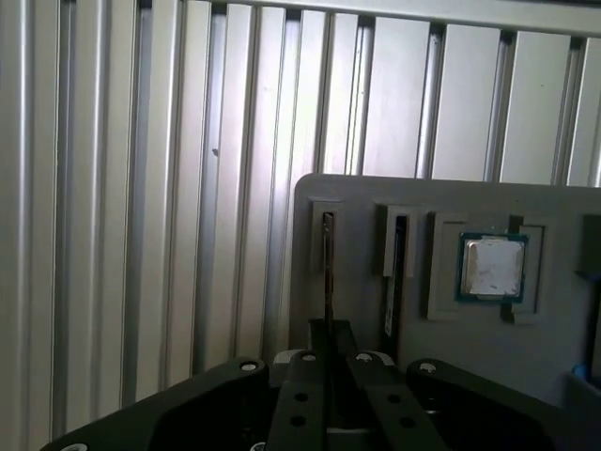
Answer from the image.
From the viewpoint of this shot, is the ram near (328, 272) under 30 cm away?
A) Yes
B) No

A

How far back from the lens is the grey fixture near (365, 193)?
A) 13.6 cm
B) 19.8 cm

B

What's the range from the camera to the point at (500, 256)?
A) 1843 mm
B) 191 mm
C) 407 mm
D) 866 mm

B

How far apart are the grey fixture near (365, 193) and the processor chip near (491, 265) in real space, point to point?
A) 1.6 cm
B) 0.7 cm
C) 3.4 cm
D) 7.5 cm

D

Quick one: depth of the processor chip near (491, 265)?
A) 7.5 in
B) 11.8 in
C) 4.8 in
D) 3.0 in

A

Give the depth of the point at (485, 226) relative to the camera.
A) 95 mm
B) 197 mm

B

